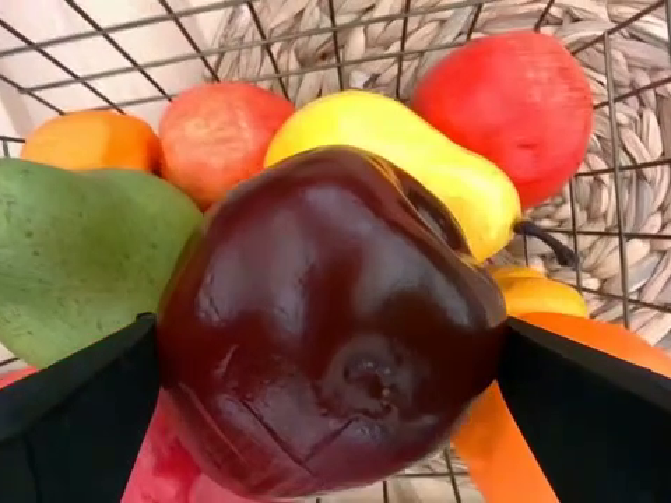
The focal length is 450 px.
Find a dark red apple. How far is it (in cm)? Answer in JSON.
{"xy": [334, 322], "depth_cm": 8.0}
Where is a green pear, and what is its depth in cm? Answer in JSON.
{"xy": [56, 245], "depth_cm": 11.4}
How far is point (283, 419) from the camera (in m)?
0.083
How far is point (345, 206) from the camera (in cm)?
8.2
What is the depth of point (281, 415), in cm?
8.3
